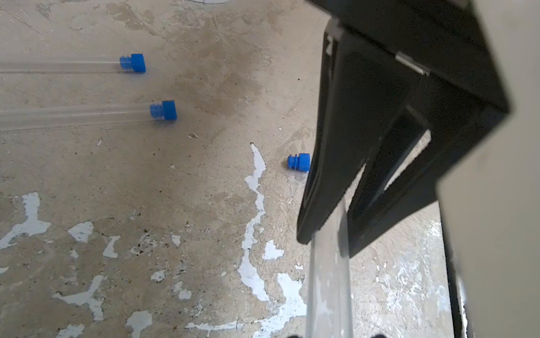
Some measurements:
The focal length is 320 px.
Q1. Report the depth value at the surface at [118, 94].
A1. Estimated at 336 mm.

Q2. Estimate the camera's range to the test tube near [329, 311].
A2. About 98 mm.

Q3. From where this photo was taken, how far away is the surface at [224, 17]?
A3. I'd say 458 mm.

